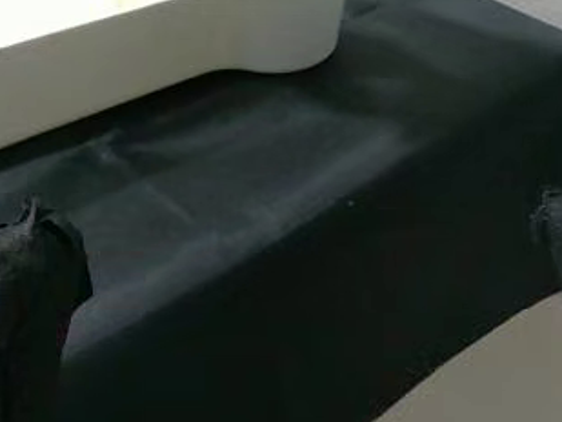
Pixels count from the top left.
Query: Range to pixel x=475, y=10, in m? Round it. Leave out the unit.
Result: 0.33
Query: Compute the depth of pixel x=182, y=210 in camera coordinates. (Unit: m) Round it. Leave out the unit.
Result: 0.23
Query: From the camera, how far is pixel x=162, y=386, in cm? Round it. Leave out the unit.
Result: 20
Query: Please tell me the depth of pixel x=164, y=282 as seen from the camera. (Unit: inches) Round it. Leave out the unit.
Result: 8
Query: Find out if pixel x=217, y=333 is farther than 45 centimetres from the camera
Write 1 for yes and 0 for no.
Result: 0
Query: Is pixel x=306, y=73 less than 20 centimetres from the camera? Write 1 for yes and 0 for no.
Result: 0
